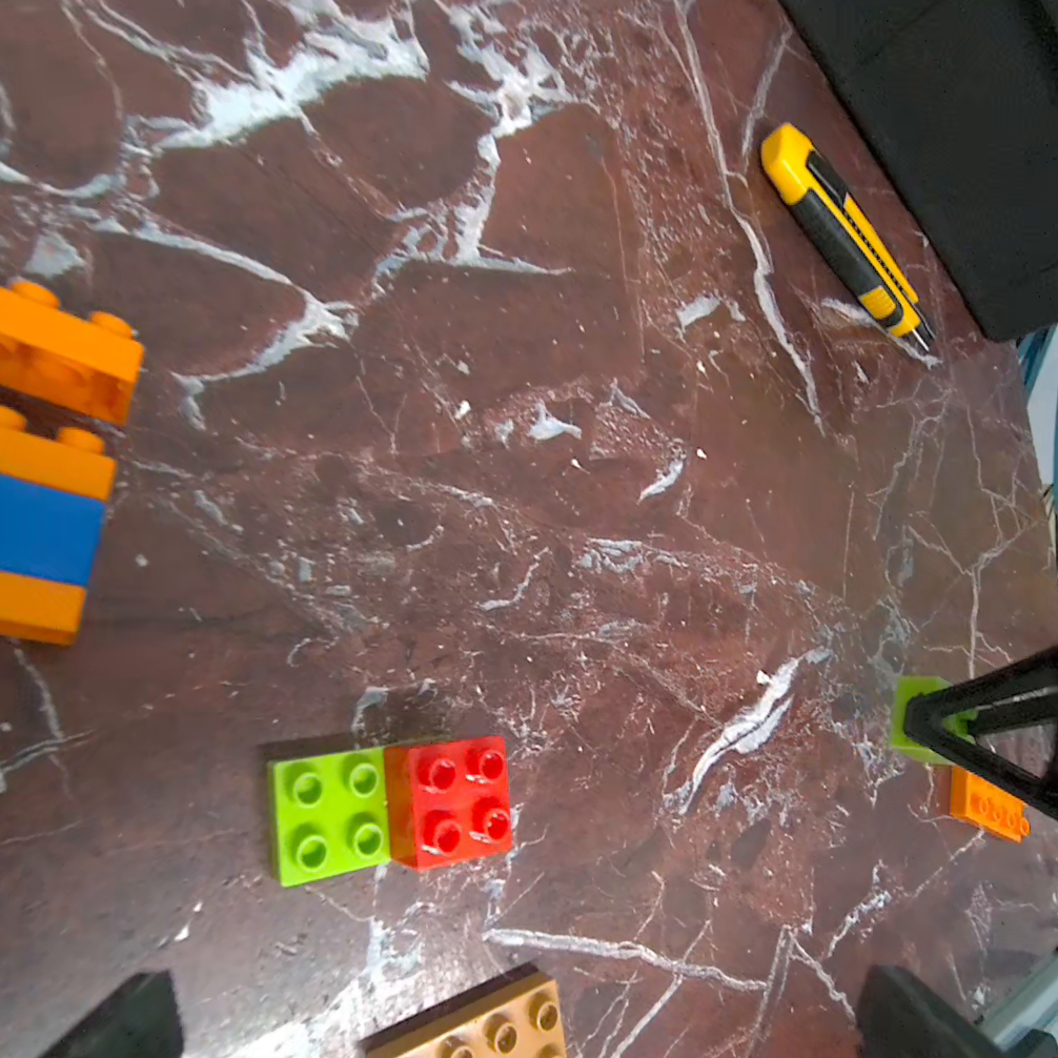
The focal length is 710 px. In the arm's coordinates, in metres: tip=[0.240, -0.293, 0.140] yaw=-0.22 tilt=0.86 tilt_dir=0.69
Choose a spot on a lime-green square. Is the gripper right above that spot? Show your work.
Lime-green square: at (330, 820)
Spot straight below the gripper: (249, 862)
Gap right in the image ~ 0.018 m
Gap up in the image ~ 0.010 m
Image right, in the arm's axes = (cos(yaw), sin(yaw)) = (cos(-0.22), sin(-0.22)) = (0.976, -0.218)
Image up, in the arm's axes = (-sin(yaw), cos(yaw)) = (0.218, 0.976)
Move = gap right * image right + gap up * image up = 0.018 * (0.976, -0.218) + 0.010 * (0.218, 0.976) = (0.020, 0.006) m
Goal = tip + move = (0.240, -0.293) + (0.020, 0.006) = (0.260, -0.287) m
Length of the move = sqrt(0.020**2 + 0.006**2) = 0.021 m
Lined up (within 0.02 m)? 0.021 >= 0.02, so no
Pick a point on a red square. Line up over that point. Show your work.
Red square: at (451, 805)
Spot straight below the gripper: (249, 862)
Gap right in the image ~ 0.047 m
Gap up in the image ~ 0.014 m
Image right, in the arm's axes = (cos(yaw), sin(yaw)) = (cos(-0.22), sin(-0.22)) = (0.976, -0.218)
Image up, in the arm's axes = (-sin(yaw), cos(yaw)) = (0.218, 0.976)
Move = gap right * image right + gap up * image up = 0.047 * (0.976, -0.218) + 0.014 * (0.218, 0.976) = (0.049, 0.003) m
Goal = tip + move = (0.240, -0.293) + (0.049, 0.003) = (0.289, -0.290) m
Length of the move = sqrt(0.049**2 + 0.003**2) = 0.049 m
Lined up before the move (within 0.02 m)? 0.049 >= 0.02, so no
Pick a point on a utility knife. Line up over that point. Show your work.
Utility knife: at (850, 234)
Spot straight below the gripper: (249, 862)
Gap right in the image ~ 0.295 m
Gap up in the image ~ 0.285 m
Image right, in the arm's axes = (cos(yaw), sin(yaw)) = (cos(-0.22), sin(-0.22)) = (0.976, -0.218)
Image up, in the arm's axes = (-sin(yaw), cos(yaw)) = (0.218, 0.976)
Move = gap right * image right + gap up * image up = 0.295 * (0.976, -0.218) + 0.285 * (0.218, 0.976) = (0.350, 0.214) m
Goal = tip + move = (0.240, -0.293) + (0.350, 0.214) = (0.590, -0.079) m
Length of the move = sqrt(0.350**2 + 0.214**2) = 0.410 m
Lined up before the move (within 0.02 m)? 0.410 >= 0.02, so no
